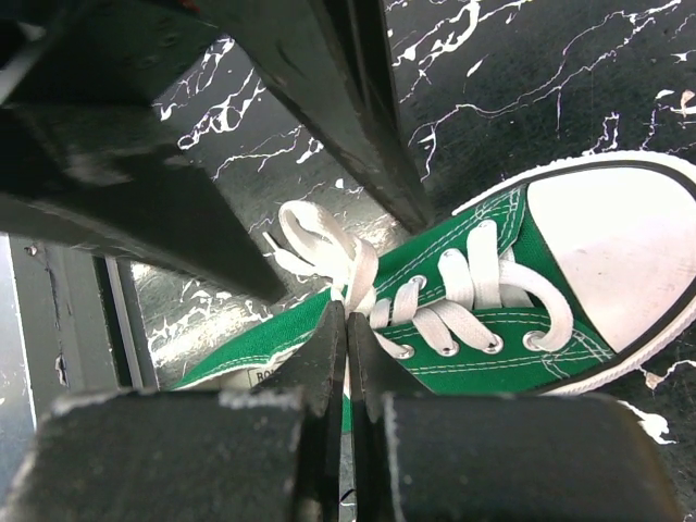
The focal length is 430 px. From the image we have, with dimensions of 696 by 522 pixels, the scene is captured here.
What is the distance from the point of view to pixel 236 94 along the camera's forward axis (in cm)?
29.9

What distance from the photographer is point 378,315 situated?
0.548 feet

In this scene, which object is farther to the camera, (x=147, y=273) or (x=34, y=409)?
(x=34, y=409)

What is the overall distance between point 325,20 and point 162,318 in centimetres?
29.4

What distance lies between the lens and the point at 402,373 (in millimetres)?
90

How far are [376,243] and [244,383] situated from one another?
0.334 ft

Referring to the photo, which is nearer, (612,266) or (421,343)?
(612,266)

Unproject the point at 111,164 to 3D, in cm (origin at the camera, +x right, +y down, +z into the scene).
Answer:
(-6.5, -2.7, 11.4)

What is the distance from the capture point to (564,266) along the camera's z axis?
0.508 ft

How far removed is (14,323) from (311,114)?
0.47 metres

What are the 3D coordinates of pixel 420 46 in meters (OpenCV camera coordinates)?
(0.038, -0.122, 0.236)

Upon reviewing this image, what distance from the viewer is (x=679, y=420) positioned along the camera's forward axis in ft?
0.56

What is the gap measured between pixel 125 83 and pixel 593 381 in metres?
0.19

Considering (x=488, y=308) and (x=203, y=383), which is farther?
(x=203, y=383)

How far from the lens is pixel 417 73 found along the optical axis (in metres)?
0.23

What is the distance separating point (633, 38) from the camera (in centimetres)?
18.8

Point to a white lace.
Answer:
(326, 245)

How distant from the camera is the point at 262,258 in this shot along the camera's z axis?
15.4 centimetres
